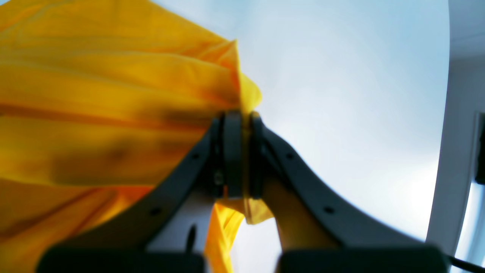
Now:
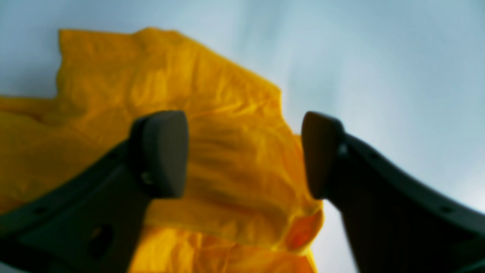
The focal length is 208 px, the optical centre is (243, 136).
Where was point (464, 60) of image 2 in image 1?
[362, 53]
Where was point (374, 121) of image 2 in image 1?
[276, 111]
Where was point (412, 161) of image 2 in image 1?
[310, 151]
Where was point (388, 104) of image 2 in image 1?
[289, 95]
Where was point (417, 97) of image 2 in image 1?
[318, 88]
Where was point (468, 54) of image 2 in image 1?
[366, 47]
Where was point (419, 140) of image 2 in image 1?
[318, 130]
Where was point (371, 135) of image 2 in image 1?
[271, 126]
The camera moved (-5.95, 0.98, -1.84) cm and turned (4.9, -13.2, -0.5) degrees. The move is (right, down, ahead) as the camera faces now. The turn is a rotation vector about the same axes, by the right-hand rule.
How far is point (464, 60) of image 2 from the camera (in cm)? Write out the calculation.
In image 1: (362, 53)
Lens distortion: too large to triangulate
Depth by eye: about 24.6 cm
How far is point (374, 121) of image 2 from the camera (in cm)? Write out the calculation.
In image 1: (276, 111)
Lens distortion: small
Corrected for the turn = (276, 111) rotated by (-4.9, 13.2, 0.5) degrees = (328, 128)
Disparity in x = 328 - 374 = -46 px
Pixels from centre = 328 - 243 = 85 px
Depth = (focal length * move right - pixels from centre * move ahead) / disparity = (208 * (-5.95) - 85 * (-1.84)) / (-46) = (-1237.6 - (-156.4)) / (-46) = -1081.2 / (-46) = 23.5 cm
